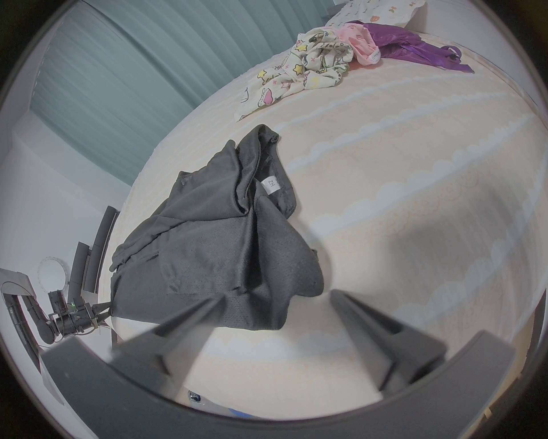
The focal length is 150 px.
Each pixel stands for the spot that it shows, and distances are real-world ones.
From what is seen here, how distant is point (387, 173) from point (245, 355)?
18.3 cm

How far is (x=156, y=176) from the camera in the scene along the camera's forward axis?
17.96 inches

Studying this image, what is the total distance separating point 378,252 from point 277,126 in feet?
0.651

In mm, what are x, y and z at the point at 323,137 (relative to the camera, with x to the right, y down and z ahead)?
(54, -90, 144)

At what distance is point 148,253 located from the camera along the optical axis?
0.220 m

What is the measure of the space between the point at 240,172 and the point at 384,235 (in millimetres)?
153

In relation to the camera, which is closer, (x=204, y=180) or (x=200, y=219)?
(x=200, y=219)

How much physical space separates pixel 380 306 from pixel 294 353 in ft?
0.208

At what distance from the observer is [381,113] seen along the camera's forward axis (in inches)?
4.75

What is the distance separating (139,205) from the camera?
17.23 inches

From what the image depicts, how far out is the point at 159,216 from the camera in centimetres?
21.6

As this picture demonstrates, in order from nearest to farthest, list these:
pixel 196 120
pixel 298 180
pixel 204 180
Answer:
1. pixel 298 180
2. pixel 204 180
3. pixel 196 120

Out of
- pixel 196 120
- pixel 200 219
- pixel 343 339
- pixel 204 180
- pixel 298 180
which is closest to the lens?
pixel 343 339

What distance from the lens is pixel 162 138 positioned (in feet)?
4.382

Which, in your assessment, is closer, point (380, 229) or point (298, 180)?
point (380, 229)

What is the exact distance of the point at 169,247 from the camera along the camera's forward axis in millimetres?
177

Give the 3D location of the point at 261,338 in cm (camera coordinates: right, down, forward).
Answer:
(-0.9, 8.8, 9.2)

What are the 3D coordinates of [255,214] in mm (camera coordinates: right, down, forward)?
(-16, -5, 131)

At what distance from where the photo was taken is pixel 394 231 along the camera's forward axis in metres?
0.081

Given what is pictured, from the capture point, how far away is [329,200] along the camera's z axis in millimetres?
113

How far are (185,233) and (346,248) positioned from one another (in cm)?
18.1

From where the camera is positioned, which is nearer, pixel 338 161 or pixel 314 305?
pixel 314 305

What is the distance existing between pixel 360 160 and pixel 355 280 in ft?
0.323
